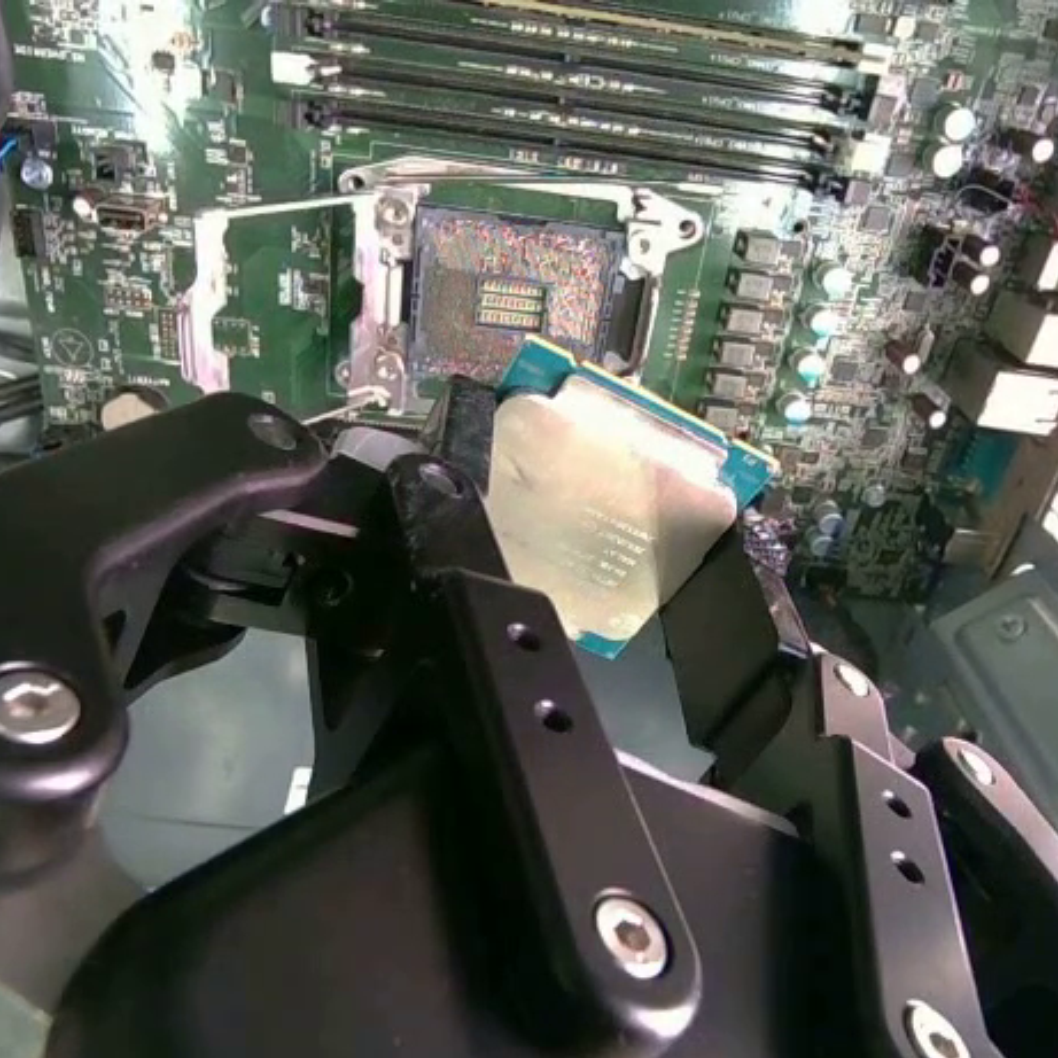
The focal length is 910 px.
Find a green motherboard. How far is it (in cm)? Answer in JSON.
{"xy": [317, 207], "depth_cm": 25.5}
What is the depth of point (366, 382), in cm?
27.7
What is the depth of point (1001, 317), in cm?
26.5
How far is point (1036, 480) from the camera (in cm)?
27.3
